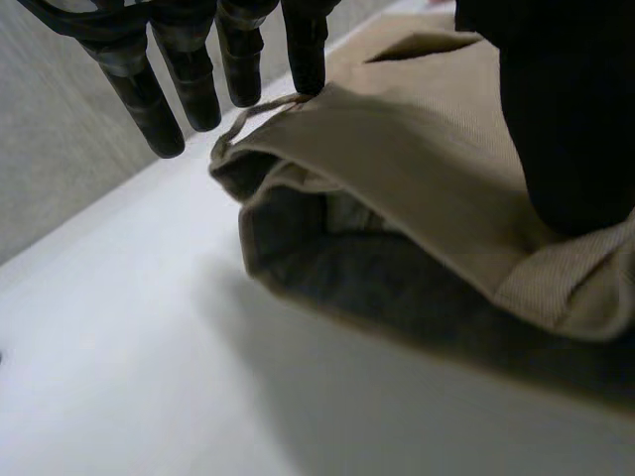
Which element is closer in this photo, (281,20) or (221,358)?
(221,358)

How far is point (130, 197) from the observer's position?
0.479 meters

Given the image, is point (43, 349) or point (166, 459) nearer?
point (166, 459)

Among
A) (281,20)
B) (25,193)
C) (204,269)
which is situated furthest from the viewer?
(281,20)

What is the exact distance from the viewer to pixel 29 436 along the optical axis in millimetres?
184

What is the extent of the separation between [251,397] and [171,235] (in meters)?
0.185

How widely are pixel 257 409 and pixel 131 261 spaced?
19.8 centimetres

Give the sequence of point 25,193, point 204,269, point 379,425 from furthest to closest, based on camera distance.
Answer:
point 25,193, point 204,269, point 379,425

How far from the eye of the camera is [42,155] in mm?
529

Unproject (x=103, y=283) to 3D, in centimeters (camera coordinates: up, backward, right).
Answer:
(-3.1, -29.2, -16.2)

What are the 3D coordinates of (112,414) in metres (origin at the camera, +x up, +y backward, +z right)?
(-0.077, -0.171, -0.091)

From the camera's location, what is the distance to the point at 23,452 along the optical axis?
7.00 inches

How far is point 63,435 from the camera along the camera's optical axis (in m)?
0.174

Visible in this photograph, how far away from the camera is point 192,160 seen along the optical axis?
0.478 meters

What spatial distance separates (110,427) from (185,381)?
0.036m

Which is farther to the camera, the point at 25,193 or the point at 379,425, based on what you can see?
the point at 25,193

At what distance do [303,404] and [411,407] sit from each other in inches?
1.58

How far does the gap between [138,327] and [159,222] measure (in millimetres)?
145

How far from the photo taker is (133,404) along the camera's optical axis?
0.170 m

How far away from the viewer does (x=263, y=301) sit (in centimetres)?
19.5

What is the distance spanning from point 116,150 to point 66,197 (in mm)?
98

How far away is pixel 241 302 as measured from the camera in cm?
19.9

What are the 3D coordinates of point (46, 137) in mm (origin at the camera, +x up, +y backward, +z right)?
(142, -527, -372)
